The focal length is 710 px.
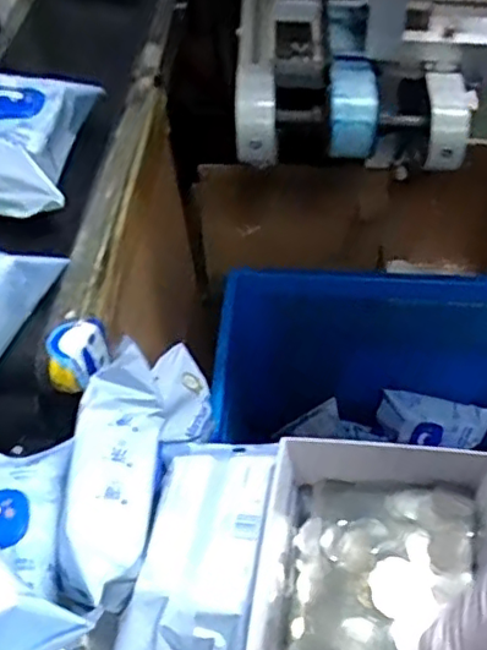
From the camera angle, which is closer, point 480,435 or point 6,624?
point 6,624

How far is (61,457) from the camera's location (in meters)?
0.705

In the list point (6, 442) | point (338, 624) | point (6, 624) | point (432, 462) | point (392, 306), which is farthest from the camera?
point (392, 306)

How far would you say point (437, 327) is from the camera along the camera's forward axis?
1.638 metres

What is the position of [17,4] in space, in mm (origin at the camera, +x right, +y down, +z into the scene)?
(-481, -675, 1758)

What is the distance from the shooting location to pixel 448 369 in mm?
1740

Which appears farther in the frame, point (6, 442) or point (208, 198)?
point (208, 198)

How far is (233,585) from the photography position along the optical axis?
1.859 feet

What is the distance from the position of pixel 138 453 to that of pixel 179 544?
9.5 cm

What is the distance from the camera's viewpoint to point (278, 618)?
0.561 meters

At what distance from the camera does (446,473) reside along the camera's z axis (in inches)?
24.90

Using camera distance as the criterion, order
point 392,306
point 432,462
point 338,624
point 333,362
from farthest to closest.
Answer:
point 333,362 > point 392,306 > point 432,462 > point 338,624

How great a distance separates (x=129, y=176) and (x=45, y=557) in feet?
1.950

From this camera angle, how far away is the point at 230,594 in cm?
56.3

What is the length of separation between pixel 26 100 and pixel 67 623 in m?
0.717

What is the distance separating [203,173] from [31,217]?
78.5 cm

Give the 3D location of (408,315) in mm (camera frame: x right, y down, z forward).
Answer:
(375, -18, 1611)

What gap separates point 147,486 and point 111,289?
30.5cm

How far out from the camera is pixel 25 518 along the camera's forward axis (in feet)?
2.052

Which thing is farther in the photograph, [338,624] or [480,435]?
[480,435]

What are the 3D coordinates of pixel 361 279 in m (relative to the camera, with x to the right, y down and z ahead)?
(0.253, -0.090, 1.531)

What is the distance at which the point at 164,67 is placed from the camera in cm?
138.8

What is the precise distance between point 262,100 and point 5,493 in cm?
56.4
